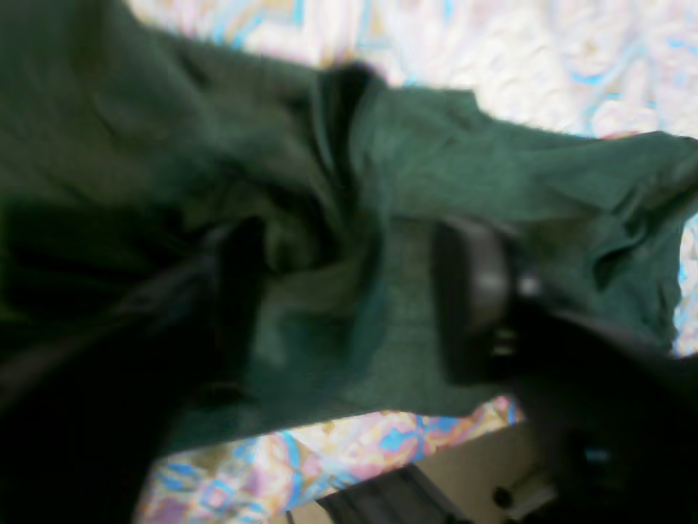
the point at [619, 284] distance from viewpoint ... 27.8 cm.
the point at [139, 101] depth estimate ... 13.1 cm.
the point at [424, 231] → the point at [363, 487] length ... 21.0 cm.
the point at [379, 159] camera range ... 17.3 cm.
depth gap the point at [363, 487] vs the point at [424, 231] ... 10.1 cm.
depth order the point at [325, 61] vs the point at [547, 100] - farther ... The point at [547, 100].
